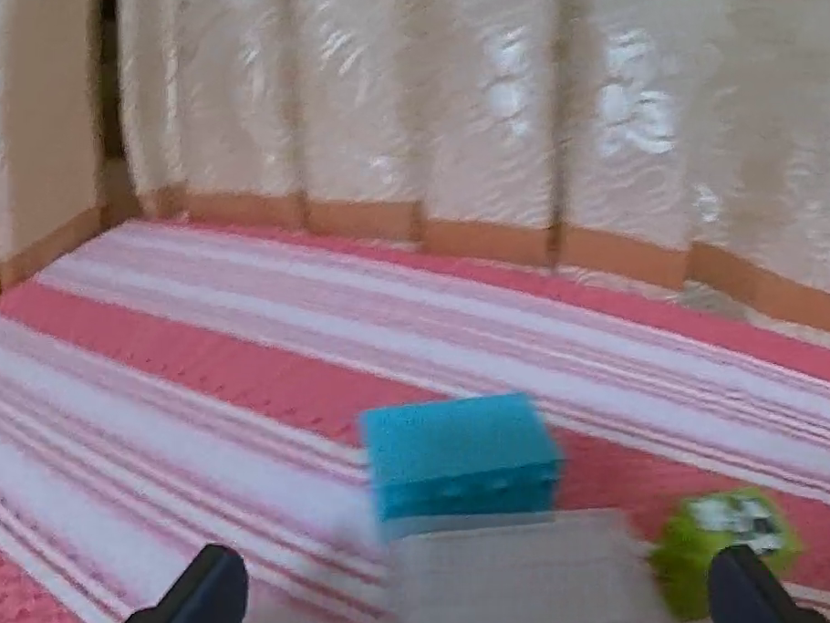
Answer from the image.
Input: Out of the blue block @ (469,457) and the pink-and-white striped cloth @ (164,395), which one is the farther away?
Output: The pink-and-white striped cloth.
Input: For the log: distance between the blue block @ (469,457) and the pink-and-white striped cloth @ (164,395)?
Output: 0.161 meters.
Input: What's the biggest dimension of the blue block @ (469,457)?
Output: 0.062 meters.
